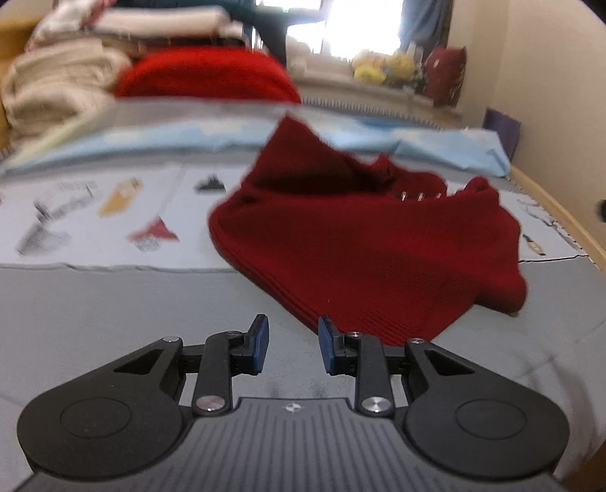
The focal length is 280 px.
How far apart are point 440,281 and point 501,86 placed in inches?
63.12

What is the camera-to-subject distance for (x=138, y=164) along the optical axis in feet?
1.83

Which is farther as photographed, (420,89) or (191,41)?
(420,89)

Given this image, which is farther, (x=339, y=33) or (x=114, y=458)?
(x=339, y=33)

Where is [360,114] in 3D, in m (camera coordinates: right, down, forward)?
(0.301, -0.645, 1.171)

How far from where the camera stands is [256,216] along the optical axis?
37.0 centimetres

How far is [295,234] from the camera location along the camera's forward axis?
1.172ft

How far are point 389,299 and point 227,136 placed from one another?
602mm

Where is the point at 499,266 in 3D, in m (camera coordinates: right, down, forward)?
(0.314, 0.021, 0.351)

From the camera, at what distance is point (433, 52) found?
47.75 inches

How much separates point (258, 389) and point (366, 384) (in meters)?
0.19

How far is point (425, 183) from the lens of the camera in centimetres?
51.6

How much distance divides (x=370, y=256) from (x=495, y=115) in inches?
53.36

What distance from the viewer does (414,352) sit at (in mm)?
84

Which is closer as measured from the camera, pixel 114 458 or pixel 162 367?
pixel 114 458

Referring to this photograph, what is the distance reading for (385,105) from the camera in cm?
127.3

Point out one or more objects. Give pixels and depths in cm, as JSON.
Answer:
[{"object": "grey bed cover", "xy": [114, 303], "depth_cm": 27.3}, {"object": "dark red knit sweater", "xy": [360, 245], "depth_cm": 35.2}]

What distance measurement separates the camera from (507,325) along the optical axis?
11.83 inches
